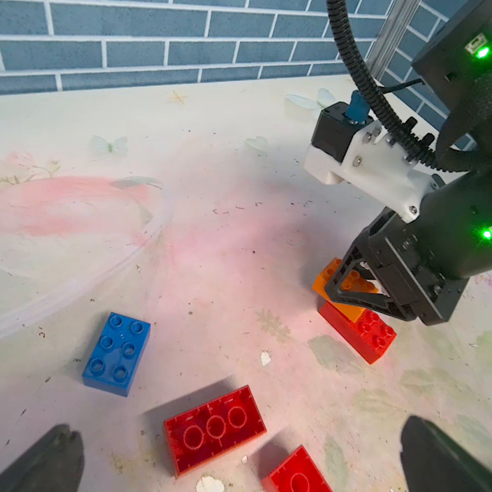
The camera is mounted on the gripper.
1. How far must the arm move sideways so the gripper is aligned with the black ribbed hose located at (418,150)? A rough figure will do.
10 centimetres right
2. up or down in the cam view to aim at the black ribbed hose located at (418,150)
up
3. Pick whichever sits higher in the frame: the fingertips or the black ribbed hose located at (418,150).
the black ribbed hose located at (418,150)
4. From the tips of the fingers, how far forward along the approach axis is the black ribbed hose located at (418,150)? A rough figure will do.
about 13 centimetres
